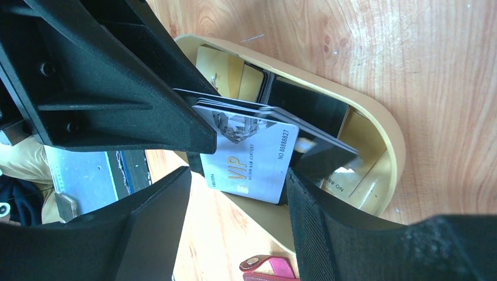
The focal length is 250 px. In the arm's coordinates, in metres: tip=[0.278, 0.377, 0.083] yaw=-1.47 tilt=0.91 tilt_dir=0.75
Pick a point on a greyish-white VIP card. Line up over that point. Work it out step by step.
Greyish-white VIP card: pixel (245, 168)
Going straight down, the gripper lands at: (236, 172)
Offset right in the image ≈ 0.006 m
Offset up in the image ≈ 0.003 m
Image right, in the arm's axes = (cos(yaw), sin(yaw)) = (cos(-1.47), sin(-1.47)) = (0.101, -0.995)
Image up, in the arm's axes = (-sin(yaw), cos(yaw)) = (0.995, 0.101)
Move = offset right × image right + offset up × image up = 0.006 × (0.101, -0.995) + 0.003 × (0.995, 0.101) = (0.004, -0.006) m
Target = tip + move = (0.278, 0.377) + (0.004, -0.006) = (0.282, 0.371) m
Length of the move = √(0.004² + (-0.006)²) = 0.007 m
Lined up to begin with (within 0.02 m)? 0.007 < 0.02, so yes
